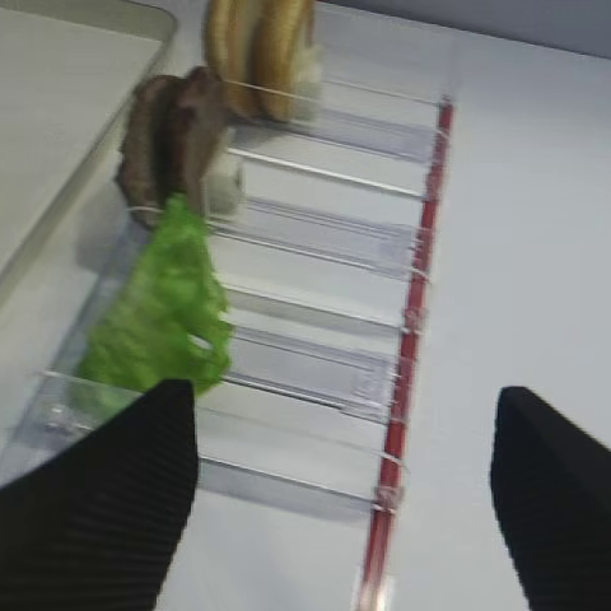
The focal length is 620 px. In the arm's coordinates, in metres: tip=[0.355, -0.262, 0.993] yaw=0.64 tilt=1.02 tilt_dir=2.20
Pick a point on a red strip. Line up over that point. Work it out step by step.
Red strip: pixel (382, 522)
Going straight down, the gripper lands at: (338, 605)
Gap right in the picture: about 0.020 m
Gap up in the picture: about 0.036 m
Picture right, in the arm's axes = (cos(yaw), sin(yaw)) = (cos(0.64), sin(0.64)) = (0.802, 0.597)
Picture up, in the arm's axes = (-sin(yaw), cos(yaw)) = (-0.597, 0.802)
Move = gap right * picture right + gap up * picture up = 0.020 * (0.802, 0.597) + 0.036 * (-0.597, 0.802) = (-0.005, 0.041) m
Goal = tip + move = (0.355, -0.262) + (-0.005, 0.041) = (0.350, -0.221) m
Length of the move = sqrt((-0.005)^2 + 0.041^2) = 0.041 m
Lined up before moving (within 0.02 m)? 0.041 >= 0.02, so no
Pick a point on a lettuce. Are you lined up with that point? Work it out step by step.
Lettuce: pixel (162, 331)
Going straight down, the gripper lands at: (338, 605)
Gap right in the picture: about -0.085 m
Gap up in the picture: about 0.104 m
Picture right, in the arm's axes = (cos(yaw), sin(yaw)) = (cos(0.64), sin(0.64)) = (0.802, 0.597)
Picture up, in the arm's axes = (-sin(yaw), cos(yaw)) = (-0.597, 0.802)
Move = gap right * picture right + gap up * picture up = -0.085 * (0.802, 0.597) + 0.104 * (-0.597, 0.802) = (-0.130, 0.033) m
Goal = tip + move = (0.355, -0.262) + (-0.130, 0.033) = (0.225, -0.229) m
Length of the move = sqrt((-0.130)^2 + 0.033^2) = 0.134 m
Lined up (within 0.02 m)? 0.134 >= 0.02, so no
